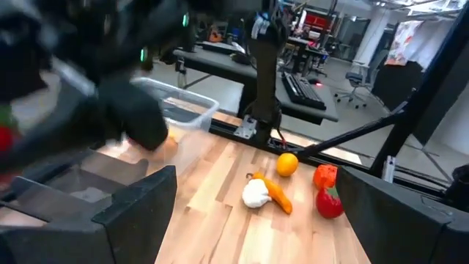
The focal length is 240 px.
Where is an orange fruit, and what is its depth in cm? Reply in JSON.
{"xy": [287, 161], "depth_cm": 63.9}
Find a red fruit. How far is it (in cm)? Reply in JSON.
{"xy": [330, 207], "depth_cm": 52.0}
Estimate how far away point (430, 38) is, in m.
4.15
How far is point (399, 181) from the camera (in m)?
0.72
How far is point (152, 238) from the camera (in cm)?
8.3
